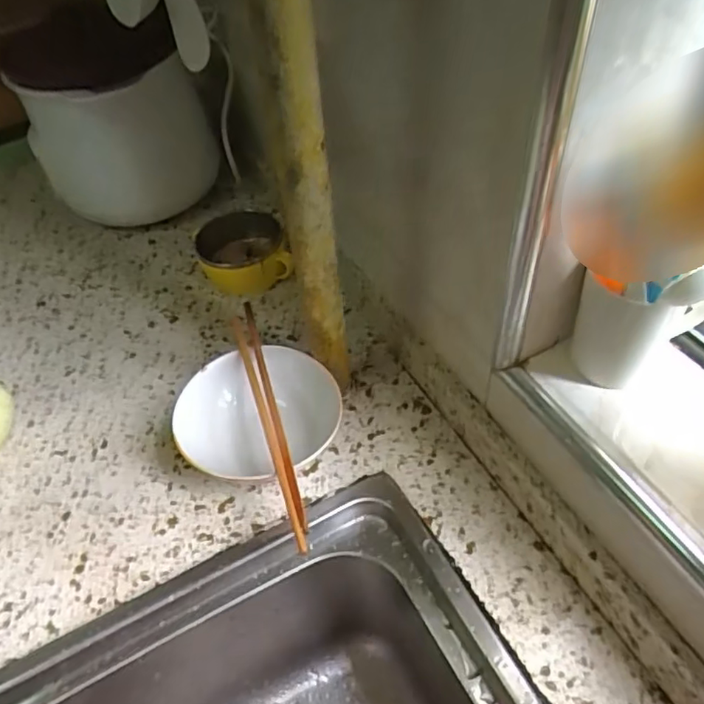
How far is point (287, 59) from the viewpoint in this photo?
297 mm

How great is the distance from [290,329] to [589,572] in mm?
360

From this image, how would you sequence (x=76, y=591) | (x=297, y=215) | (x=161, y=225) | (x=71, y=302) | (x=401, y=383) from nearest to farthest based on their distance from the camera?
(x=297, y=215) < (x=76, y=591) < (x=401, y=383) < (x=71, y=302) < (x=161, y=225)

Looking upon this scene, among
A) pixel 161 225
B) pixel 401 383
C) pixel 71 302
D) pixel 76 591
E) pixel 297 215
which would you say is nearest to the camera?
pixel 297 215

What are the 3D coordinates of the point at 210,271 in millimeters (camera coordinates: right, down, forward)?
(-160, -91, 661)

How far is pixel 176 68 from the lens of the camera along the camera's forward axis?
2.061 ft

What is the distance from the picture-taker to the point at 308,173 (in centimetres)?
35.4

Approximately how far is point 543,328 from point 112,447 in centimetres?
38.7

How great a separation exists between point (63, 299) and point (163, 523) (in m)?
0.326

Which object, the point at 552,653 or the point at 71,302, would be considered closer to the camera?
the point at 552,653

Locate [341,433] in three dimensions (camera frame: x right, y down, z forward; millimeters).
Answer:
(-10, 73, 524)

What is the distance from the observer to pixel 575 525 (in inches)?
16.11

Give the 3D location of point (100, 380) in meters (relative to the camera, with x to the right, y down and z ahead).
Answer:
(-0.252, 0.029, 0.585)

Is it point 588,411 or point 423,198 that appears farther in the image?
point 423,198

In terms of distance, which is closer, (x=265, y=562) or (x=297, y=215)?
(x=297, y=215)

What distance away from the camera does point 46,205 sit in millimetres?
776

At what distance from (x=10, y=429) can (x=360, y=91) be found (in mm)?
462

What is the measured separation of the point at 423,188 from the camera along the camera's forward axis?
720 mm

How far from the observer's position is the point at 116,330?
0.626 metres

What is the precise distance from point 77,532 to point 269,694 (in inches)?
9.70

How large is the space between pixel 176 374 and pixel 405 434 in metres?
0.238

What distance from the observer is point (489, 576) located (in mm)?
433

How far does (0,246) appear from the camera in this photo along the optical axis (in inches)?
29.42
